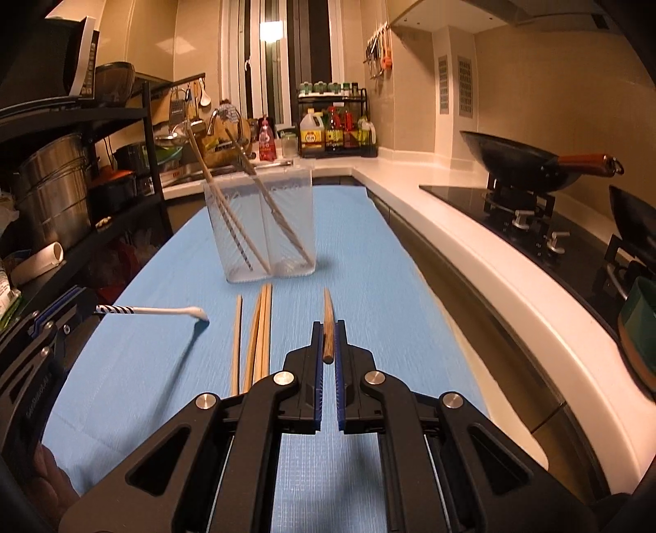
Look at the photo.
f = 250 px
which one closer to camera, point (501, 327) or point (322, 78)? point (501, 327)
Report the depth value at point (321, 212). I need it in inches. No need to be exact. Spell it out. twenty-four inches
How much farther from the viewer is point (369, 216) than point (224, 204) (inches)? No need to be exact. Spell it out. ten inches
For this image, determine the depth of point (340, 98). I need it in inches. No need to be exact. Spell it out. forty-six inches
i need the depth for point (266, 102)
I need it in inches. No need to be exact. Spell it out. fifty-one inches
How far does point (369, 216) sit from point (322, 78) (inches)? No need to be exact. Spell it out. fifty-one inches
